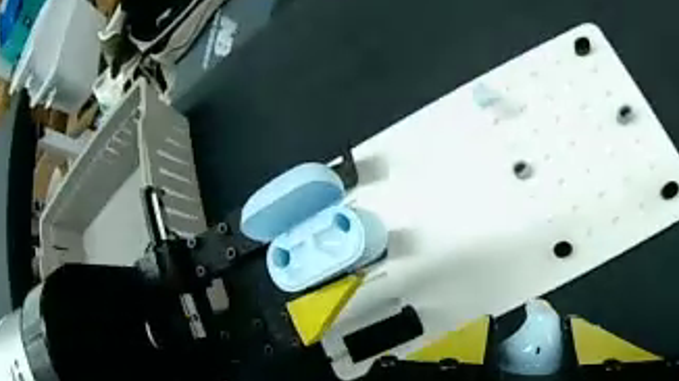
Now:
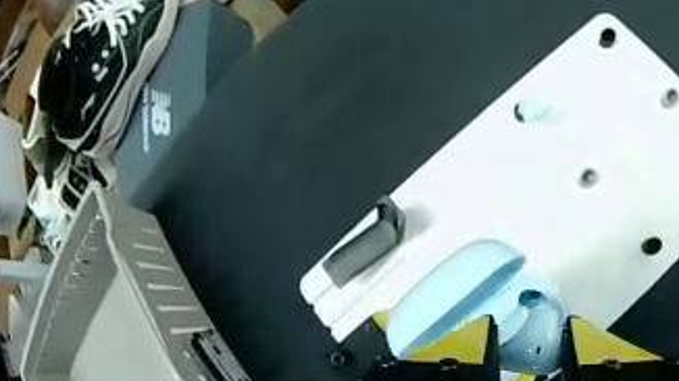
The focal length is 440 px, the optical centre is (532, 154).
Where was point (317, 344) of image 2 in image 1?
hidden
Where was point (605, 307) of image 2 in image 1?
[495, 296]
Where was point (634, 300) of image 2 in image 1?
[528, 298]
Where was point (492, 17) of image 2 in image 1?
[490, 10]
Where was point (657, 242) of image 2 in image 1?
[567, 247]
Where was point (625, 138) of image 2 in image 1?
[569, 144]
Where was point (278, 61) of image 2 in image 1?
[314, 15]
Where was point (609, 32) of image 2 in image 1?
[583, 41]
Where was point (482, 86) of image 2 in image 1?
[461, 69]
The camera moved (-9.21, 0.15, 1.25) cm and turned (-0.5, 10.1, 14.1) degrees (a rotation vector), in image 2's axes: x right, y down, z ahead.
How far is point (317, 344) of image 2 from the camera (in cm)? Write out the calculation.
In image 1: hidden, so can't triangulate
Depth ~ 26.8 cm
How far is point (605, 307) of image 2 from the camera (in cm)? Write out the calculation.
In image 1: (495, 296)
Lens distortion: too large to triangulate
Depth ~ 26.5 cm
